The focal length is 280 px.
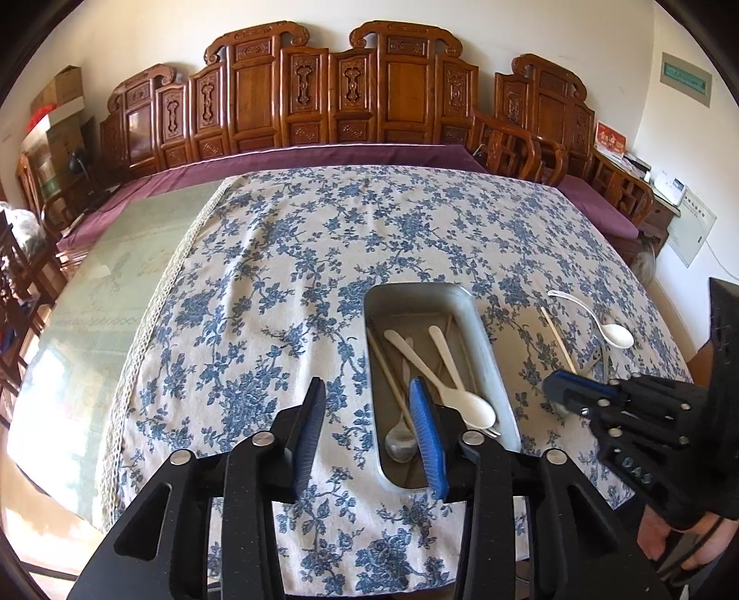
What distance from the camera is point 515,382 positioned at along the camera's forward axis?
294 mm

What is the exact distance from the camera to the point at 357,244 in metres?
0.436

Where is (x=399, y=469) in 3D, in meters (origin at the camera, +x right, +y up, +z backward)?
(0.028, -0.144, -0.234)

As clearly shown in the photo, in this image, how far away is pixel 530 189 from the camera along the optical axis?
2.169ft

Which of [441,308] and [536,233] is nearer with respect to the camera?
[441,308]

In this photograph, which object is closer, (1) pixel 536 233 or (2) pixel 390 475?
(2) pixel 390 475

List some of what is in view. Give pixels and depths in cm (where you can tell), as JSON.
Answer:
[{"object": "grey metal tray", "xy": [483, 337], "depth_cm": 27.0}, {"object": "white soup spoon", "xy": [617, 335]}, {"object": "blue flowered cloth", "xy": [300, 259], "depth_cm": 41.4}, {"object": "glass-topped table", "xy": [106, 286]}]

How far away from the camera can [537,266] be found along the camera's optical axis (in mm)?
432

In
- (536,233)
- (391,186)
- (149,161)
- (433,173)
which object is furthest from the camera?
(149,161)

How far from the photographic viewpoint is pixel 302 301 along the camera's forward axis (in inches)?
14.02

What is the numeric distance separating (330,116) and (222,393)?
126.0 centimetres

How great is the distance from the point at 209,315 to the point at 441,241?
374 millimetres

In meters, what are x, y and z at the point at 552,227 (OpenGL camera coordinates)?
(0.418, 0.197, -0.530)

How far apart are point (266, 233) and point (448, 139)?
112.7 centimetres

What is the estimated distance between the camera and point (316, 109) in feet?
3.376

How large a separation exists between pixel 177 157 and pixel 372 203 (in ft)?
4.189

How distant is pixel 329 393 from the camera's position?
28.2cm

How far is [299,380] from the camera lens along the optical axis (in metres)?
0.289
